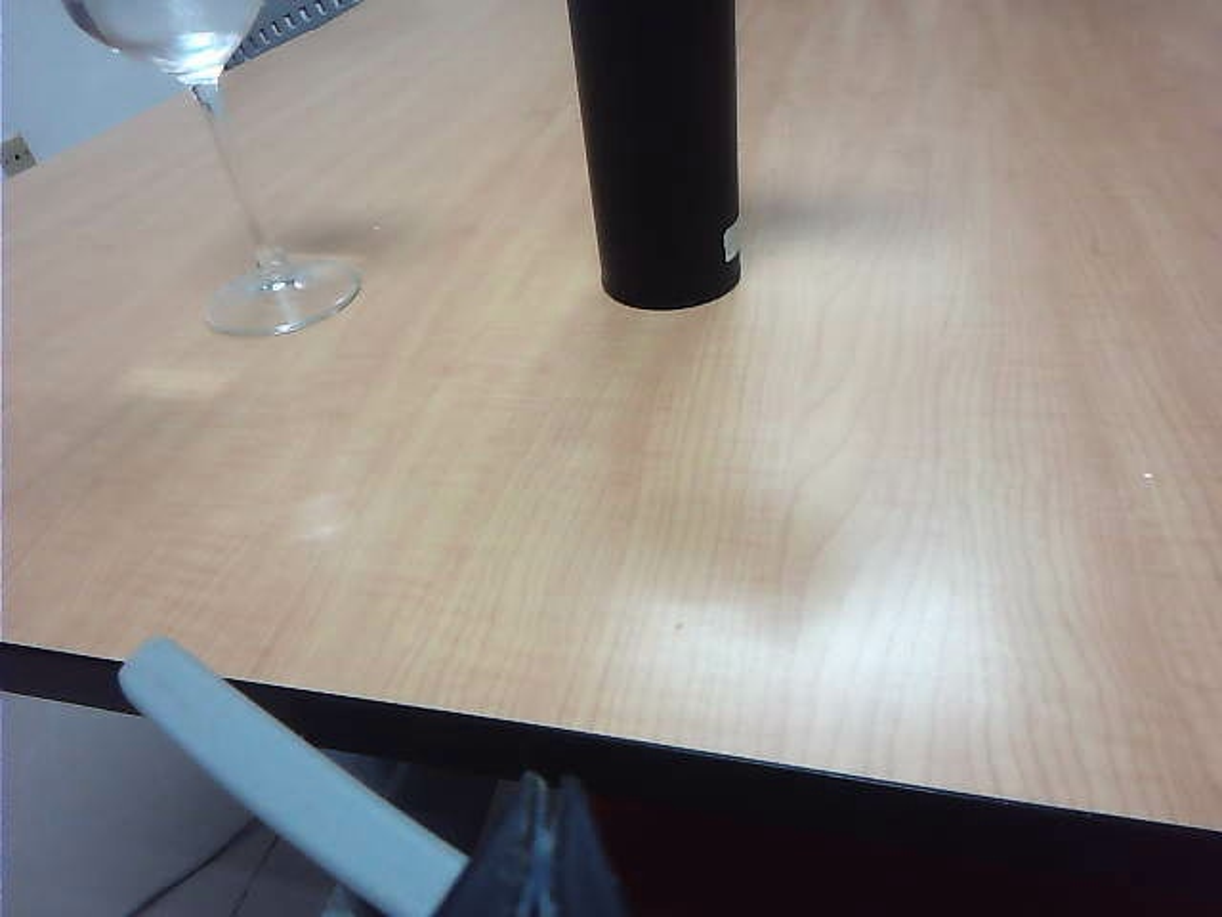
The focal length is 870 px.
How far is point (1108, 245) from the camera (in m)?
0.39
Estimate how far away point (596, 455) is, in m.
0.31
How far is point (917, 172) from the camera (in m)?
0.48
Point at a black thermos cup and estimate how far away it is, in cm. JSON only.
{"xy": [655, 58], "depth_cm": 32.7}
